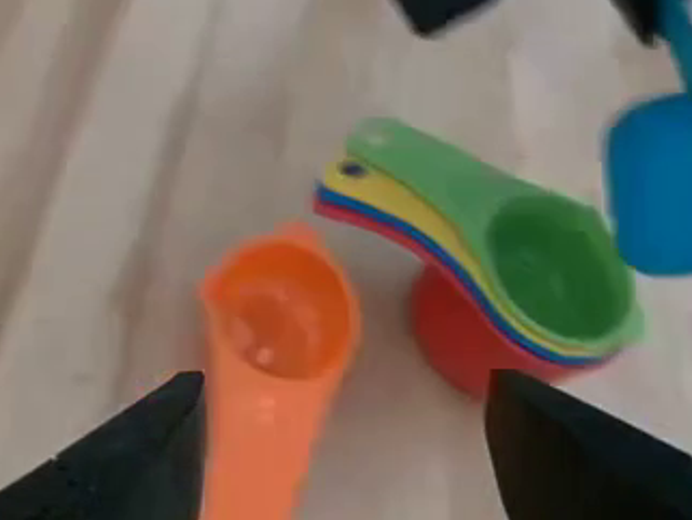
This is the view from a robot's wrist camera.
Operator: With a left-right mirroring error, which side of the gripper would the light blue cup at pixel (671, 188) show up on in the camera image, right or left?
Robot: Left.
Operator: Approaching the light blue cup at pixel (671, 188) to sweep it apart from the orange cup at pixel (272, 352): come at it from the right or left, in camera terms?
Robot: Left.
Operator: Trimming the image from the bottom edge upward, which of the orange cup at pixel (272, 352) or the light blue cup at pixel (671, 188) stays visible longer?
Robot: The light blue cup.
